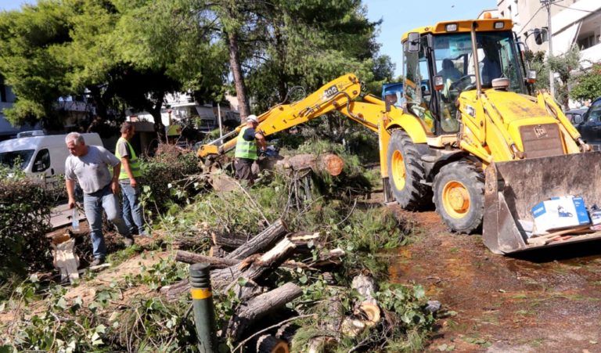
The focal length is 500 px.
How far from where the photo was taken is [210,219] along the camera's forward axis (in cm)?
600

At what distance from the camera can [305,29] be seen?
47.2 ft

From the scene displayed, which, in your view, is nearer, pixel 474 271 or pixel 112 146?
pixel 474 271

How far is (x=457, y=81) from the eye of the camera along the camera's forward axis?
732 cm

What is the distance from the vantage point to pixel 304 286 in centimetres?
437

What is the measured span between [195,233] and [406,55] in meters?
4.74

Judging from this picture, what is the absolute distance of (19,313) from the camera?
3783 mm

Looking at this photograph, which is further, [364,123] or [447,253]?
[364,123]

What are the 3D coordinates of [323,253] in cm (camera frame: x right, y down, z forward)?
(23, 78, 502)

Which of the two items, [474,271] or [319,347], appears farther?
[474,271]

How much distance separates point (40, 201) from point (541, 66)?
26459 millimetres

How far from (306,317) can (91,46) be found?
21.8 metres

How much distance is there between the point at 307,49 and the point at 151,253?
10.1 m

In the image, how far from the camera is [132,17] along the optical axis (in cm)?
1377

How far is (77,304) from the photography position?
352 cm

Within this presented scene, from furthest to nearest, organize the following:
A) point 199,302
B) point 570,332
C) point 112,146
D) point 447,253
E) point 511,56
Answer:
point 112,146
point 511,56
point 447,253
point 570,332
point 199,302

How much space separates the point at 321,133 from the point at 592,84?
13177 mm

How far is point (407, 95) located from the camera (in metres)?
8.43

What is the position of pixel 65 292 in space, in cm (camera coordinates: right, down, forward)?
(-187, 92, 397)

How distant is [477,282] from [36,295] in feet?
13.9

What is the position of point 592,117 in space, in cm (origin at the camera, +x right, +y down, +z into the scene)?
(597, -121, 1021)

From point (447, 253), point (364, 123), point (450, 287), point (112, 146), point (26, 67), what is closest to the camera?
point (450, 287)

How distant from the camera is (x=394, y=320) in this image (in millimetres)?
4016
